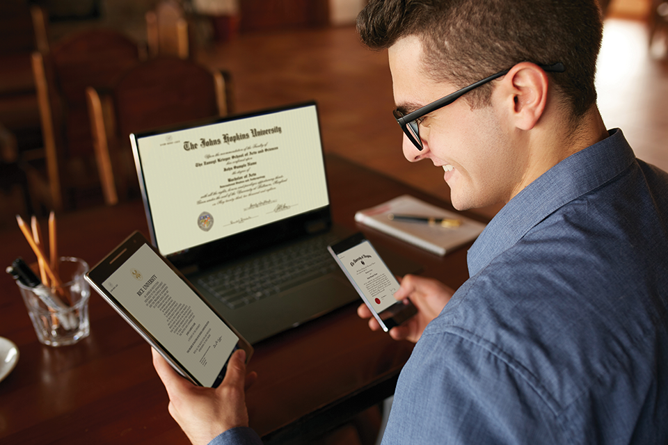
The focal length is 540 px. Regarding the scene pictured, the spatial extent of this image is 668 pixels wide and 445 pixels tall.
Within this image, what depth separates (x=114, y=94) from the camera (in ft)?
5.57

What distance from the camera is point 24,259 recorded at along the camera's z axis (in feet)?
3.66

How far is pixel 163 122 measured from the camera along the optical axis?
1815mm

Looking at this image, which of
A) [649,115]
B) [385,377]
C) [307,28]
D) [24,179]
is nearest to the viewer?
[385,377]

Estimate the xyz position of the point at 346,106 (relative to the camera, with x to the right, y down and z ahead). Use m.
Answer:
(0.11, -1.02, 4.79)

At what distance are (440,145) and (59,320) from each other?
26.3 inches

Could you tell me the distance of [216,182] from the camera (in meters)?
1.08

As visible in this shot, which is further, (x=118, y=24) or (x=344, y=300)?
(x=118, y=24)

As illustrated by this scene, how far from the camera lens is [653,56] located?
6.36 m

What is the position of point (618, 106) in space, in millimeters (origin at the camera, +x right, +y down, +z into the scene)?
(2465, -1011, 4711)

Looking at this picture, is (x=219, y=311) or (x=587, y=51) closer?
(x=587, y=51)

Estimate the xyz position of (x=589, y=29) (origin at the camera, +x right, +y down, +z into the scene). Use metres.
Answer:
(0.31, -0.24, 0.67)

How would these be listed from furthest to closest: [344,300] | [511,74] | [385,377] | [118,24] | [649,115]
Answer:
1. [118,24]
2. [649,115]
3. [344,300]
4. [385,377]
5. [511,74]

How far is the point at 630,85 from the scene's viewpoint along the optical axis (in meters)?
5.29

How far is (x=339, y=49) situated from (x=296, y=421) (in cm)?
693

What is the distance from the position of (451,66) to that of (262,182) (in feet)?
1.81

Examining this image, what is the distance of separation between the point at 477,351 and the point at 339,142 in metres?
3.52

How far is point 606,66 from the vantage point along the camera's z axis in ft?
19.7

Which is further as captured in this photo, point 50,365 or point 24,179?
point 24,179

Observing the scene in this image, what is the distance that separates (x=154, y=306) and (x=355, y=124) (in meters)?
3.72

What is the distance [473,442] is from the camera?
1.63ft

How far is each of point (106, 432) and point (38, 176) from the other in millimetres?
2085

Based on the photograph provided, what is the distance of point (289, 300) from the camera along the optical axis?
3.18 feet
